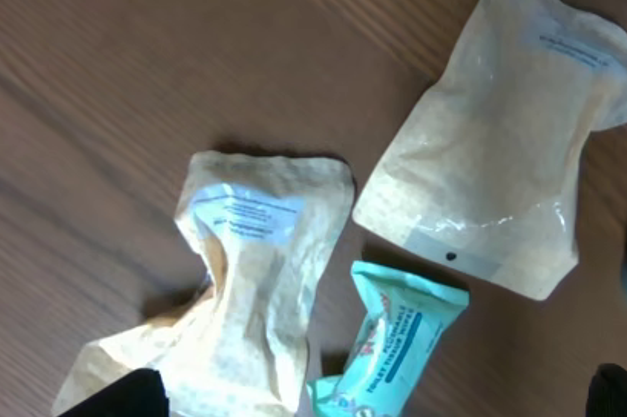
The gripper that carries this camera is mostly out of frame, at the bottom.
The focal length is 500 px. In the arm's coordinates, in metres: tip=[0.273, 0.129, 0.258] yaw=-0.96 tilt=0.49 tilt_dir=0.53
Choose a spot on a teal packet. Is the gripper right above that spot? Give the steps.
Teal packet: pixel (413, 305)
Where the gripper would land: (328, 279)
Error right in the image ≈ 0.055 m
Error up in the image ≈ -0.013 m
Image right, in the arm's axes = (cos(yaw), sin(yaw)) = (cos(-0.96), sin(-0.96)) = (0.574, -0.819)
Image up, in the arm's axes = (-sin(yaw), cos(yaw)) = (0.819, 0.574)
Move = error right · image right + error up · image up = 0.055 · (0.574, -0.819) + (-0.013) · (0.819, 0.574) = (0.021, -0.053) m
Target = tip + move = (0.273, 0.129) + (0.021, -0.053) = (0.294, 0.076) m
Distance to move = √(0.021² + (-0.053)²) = 0.057 m
Lined up (within 0.02 m)? 0.057 ≥ 0.02, so no
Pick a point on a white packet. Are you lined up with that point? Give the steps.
White packet: pixel (549, 80)
Where the gripper would land: (328, 279)
Error right in the image ≈ 0.143 m
Error up in the image ≈ 0.134 m
Image right, in the arm's axes = (cos(yaw), sin(yaw)) = (cos(-0.96), sin(-0.96)) = (0.574, -0.819)
Image up, in the arm's axes = (-sin(yaw), cos(yaw)) = (0.819, 0.574)
Move = error right · image right + error up · image up = 0.143 · (0.574, -0.819) + 0.134 · (0.819, 0.574) = (0.192, -0.040) m
Target = tip + move = (0.273, 0.129) + (0.192, -0.040) = (0.465, 0.089) m
Distance to move = √(0.192² + (-0.040)²) = 0.196 m
Lined up (within 0.02 m)? 0.196 ≥ 0.02, so no
